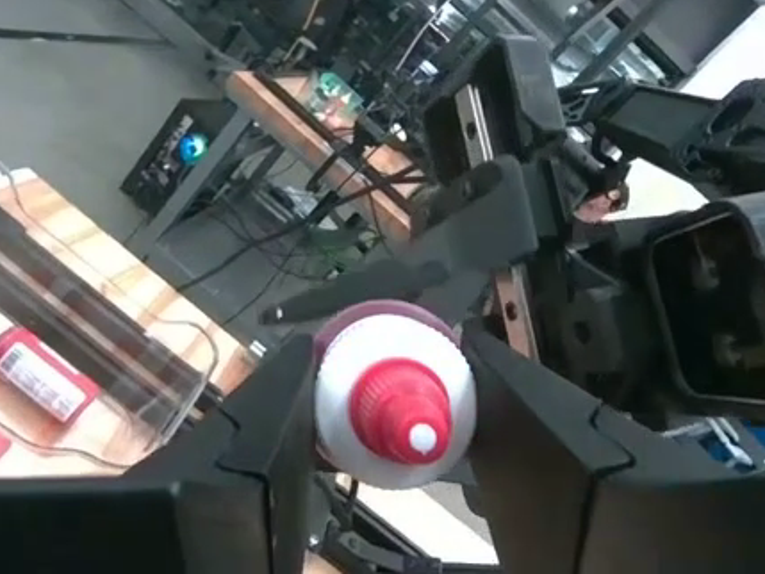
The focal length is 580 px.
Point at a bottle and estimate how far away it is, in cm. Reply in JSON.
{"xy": [394, 394], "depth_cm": 8.5}
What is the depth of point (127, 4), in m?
4.590
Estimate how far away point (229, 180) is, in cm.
252.6
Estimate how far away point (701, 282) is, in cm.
14.6
